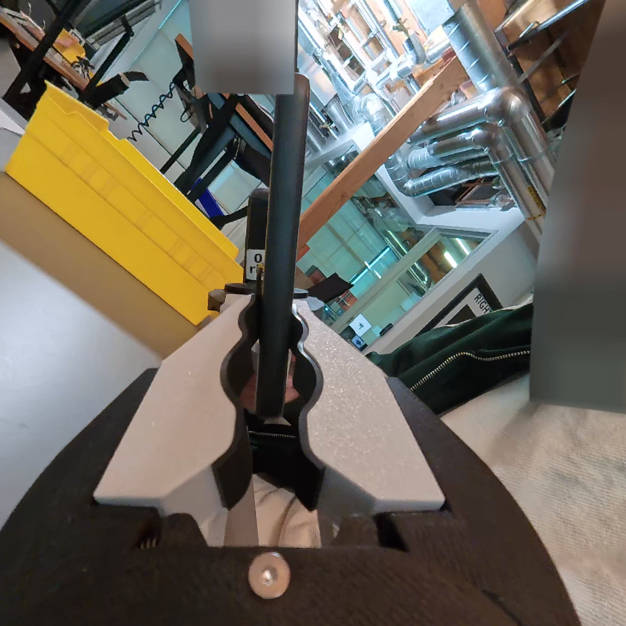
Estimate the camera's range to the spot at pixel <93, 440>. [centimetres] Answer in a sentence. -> The distance between the lens and the spot at pixel <93, 440> is 6.8 centimetres.
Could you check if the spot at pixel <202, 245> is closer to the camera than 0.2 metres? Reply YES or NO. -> NO
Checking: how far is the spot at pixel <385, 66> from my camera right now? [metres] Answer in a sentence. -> Seen from the camera, the spot at pixel <385, 66> lies at a depth of 4.110 metres.
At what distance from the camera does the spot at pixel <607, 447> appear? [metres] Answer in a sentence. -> The estimated depth of the spot at pixel <607, 447> from the camera is 0.257 metres.
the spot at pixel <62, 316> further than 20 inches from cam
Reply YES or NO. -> NO
